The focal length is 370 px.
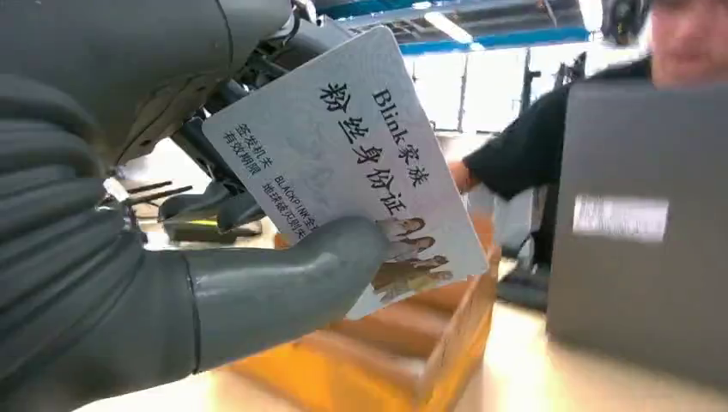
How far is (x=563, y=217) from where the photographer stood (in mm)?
361

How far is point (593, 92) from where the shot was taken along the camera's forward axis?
32.5cm

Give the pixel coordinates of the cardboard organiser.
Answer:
(413, 343)

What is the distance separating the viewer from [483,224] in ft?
1.108

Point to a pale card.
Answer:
[343, 145]
